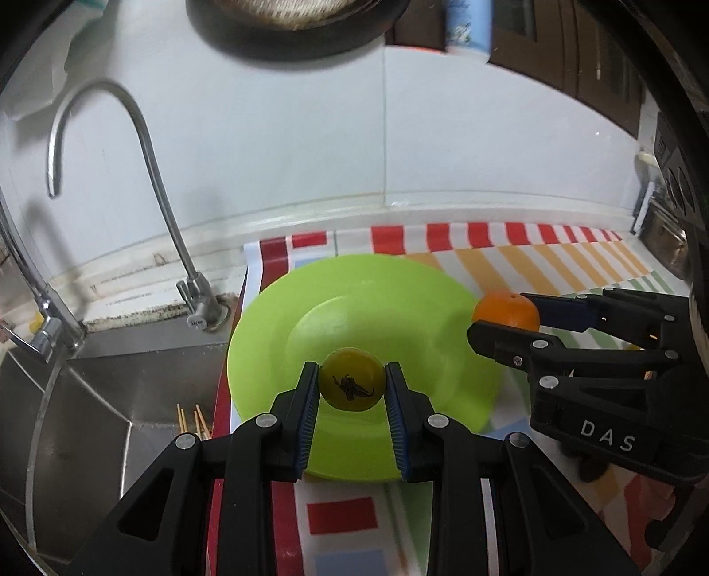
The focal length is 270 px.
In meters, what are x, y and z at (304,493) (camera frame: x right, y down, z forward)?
(-0.030, 0.123, 0.141)

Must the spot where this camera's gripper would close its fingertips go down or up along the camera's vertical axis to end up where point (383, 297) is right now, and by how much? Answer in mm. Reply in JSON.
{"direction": "up", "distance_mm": 39}

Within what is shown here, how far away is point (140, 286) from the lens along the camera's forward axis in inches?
11.98

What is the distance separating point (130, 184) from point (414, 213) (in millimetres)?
367

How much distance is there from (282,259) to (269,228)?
0.136ft

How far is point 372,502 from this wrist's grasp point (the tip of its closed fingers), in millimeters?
91

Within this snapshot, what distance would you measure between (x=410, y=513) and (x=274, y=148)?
1.131 ft

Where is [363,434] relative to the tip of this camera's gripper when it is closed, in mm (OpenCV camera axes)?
(8, 53, 33)

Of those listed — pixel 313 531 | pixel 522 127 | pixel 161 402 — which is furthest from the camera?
pixel 522 127

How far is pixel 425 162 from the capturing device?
0.30 metres

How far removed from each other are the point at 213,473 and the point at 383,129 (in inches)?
12.72

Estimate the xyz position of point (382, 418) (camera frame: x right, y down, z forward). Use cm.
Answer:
(2.1, 8.1, 17.5)

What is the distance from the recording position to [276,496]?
13.8 cm

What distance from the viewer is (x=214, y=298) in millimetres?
264

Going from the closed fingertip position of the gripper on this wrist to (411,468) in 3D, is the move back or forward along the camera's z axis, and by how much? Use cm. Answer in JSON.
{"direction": "back", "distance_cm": 6.9}

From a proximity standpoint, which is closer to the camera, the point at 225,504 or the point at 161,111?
the point at 225,504

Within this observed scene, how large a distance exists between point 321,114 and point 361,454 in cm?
30.8

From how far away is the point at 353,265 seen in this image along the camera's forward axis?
27.9 centimetres

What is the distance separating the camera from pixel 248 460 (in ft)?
0.19

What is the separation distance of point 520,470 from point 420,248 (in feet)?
1.00

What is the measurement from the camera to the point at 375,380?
4.11 inches

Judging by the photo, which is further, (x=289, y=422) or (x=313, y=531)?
(x=313, y=531)

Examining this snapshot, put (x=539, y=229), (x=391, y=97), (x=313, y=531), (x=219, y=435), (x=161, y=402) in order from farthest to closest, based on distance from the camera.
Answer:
(x=539, y=229)
(x=391, y=97)
(x=161, y=402)
(x=219, y=435)
(x=313, y=531)

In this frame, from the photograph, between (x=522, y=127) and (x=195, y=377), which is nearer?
(x=195, y=377)

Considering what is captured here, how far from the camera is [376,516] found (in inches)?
5.02

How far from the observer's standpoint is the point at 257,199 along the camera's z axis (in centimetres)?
29.2

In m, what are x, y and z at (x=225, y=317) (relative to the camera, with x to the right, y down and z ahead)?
(-0.139, 0.018, 0.278)
